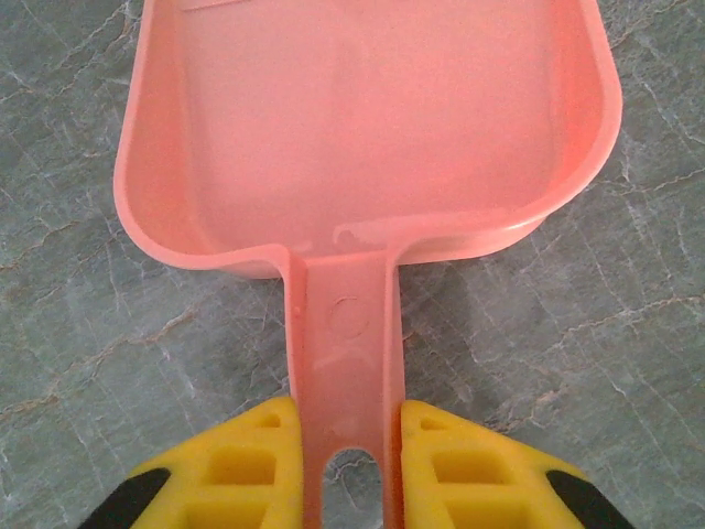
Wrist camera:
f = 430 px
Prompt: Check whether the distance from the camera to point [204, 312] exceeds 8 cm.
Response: Yes.

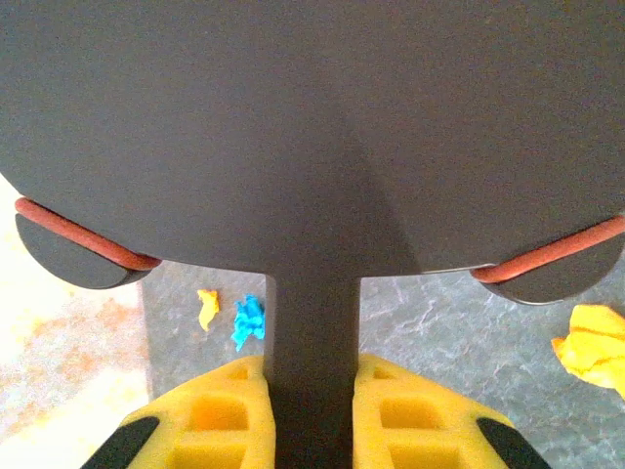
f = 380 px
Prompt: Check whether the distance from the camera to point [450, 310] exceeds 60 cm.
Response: No.

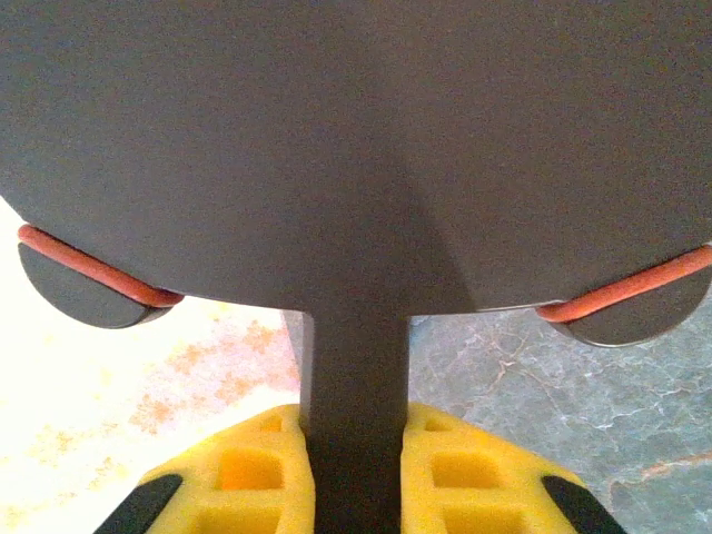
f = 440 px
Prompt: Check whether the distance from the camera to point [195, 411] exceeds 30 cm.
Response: Yes.

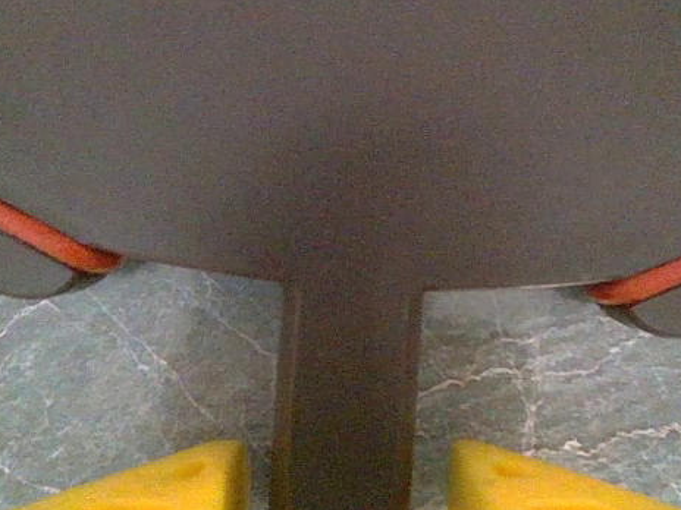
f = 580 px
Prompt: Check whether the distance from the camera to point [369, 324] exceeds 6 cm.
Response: Yes.

